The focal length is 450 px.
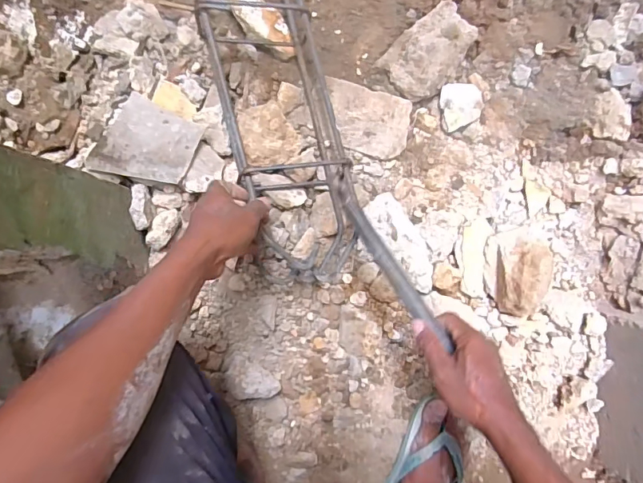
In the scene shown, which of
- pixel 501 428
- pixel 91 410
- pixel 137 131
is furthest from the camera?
pixel 137 131

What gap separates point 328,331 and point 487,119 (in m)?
0.39

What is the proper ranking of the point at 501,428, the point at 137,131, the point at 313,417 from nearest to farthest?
the point at 501,428 < the point at 137,131 < the point at 313,417

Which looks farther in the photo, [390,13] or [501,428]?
[390,13]

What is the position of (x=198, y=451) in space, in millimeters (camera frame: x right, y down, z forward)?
(-115, 197, 419)

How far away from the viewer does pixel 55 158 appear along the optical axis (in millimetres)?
615

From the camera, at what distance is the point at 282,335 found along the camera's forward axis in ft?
2.19

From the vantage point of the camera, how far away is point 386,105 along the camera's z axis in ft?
2.10

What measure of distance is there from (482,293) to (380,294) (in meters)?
0.16

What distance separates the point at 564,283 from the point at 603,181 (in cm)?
16.2

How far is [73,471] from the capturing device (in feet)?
0.91

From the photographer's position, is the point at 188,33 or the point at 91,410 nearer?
the point at 91,410

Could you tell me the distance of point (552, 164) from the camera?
2.172 feet

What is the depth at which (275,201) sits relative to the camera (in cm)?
63.0

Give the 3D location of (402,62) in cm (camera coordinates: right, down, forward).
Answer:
(11.4, -25.2, 63.1)

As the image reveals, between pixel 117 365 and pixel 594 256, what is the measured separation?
66.7 centimetres

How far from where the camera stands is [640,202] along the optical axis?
24.65 inches

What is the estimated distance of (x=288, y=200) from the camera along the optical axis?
629 mm

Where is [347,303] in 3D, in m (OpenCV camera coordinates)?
(0.039, 0.095, 0.687)

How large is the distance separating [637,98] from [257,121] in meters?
0.52

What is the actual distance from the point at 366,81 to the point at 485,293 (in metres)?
0.37

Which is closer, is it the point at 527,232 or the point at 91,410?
the point at 91,410

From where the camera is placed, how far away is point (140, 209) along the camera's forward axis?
59.2 centimetres
